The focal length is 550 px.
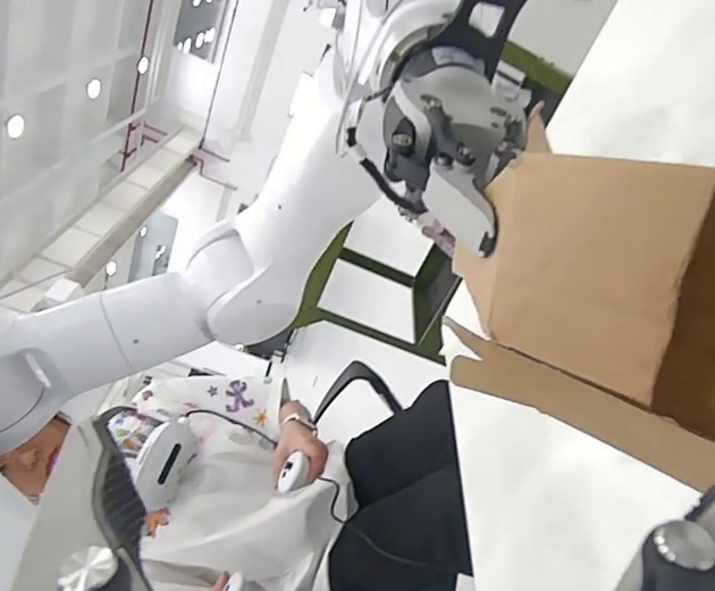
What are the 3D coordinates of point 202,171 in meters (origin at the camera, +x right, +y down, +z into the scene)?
(-1.783, -1.426, 6.682)

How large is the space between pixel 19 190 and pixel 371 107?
6281 mm

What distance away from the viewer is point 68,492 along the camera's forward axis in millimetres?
95

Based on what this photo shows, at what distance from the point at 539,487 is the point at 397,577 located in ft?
1.61

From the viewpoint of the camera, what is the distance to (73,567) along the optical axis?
7.8cm

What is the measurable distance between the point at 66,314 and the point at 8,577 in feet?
0.89

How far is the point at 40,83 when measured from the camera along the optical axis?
5483 millimetres

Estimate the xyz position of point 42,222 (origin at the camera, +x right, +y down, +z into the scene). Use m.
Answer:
(-3.254, -0.751, 6.000)

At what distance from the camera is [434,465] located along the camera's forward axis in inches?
34.18

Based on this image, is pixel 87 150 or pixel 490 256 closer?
pixel 490 256

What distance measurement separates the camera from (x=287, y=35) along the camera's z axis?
6.02 m

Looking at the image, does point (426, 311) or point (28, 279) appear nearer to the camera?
point (426, 311)

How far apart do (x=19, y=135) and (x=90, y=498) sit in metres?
6.41

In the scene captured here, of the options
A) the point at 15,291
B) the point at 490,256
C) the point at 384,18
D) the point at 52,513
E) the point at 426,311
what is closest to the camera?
the point at 52,513

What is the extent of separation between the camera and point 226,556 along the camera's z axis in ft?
2.87

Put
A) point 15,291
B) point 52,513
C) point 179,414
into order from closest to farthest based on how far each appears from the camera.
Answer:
1. point 52,513
2. point 179,414
3. point 15,291

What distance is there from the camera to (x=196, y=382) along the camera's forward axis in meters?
1.03

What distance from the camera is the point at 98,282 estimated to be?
6.06 m

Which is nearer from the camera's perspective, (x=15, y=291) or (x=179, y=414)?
(x=179, y=414)

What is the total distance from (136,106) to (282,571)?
6915 mm

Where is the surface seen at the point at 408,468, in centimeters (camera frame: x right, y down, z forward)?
(8.3, 29.4, 90.4)

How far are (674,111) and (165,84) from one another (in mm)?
7092

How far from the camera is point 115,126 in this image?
21.585ft
